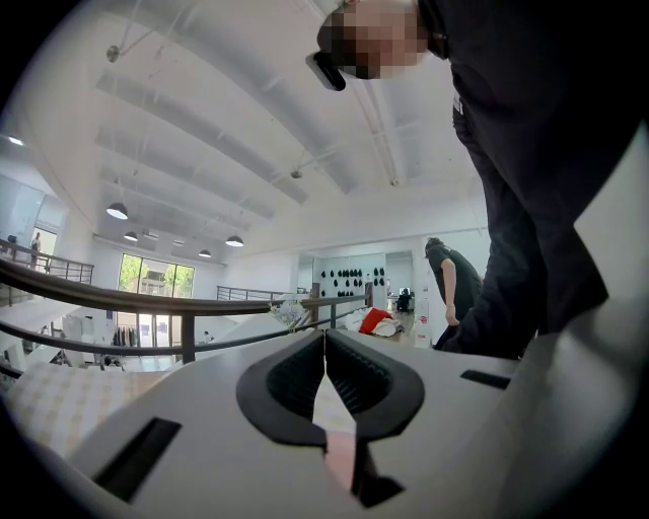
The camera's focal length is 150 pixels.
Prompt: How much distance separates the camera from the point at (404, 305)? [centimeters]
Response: 571.4

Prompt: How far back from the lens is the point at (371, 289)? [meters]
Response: 3.096

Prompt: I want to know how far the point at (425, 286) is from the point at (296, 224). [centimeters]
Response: 388.2

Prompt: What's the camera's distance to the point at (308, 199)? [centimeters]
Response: 441.2

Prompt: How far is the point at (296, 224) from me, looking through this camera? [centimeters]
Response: 444.1

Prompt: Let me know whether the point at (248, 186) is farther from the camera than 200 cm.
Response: yep

